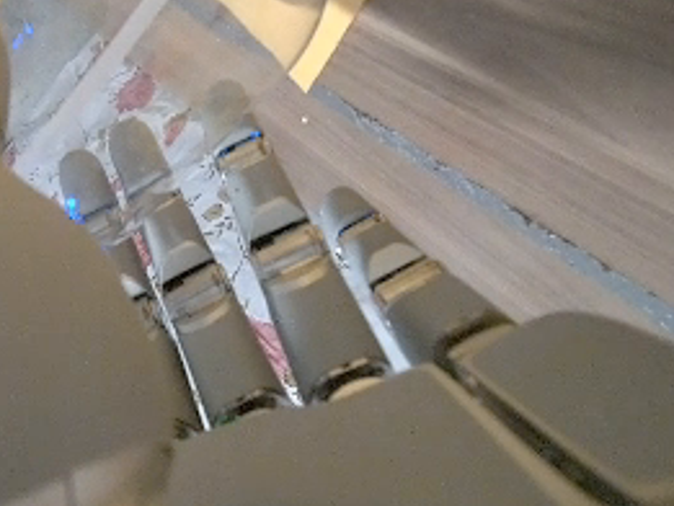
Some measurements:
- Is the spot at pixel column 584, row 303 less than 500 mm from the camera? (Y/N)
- Y.
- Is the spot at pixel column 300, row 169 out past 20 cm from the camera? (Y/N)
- Y.
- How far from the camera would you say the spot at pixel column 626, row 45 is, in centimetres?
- 15.7 cm.
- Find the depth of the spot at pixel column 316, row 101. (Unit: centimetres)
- 33.0 cm.
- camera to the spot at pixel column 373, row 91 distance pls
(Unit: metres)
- 0.269 m.
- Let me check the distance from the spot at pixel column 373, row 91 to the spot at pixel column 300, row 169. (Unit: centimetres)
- 21.1 cm.
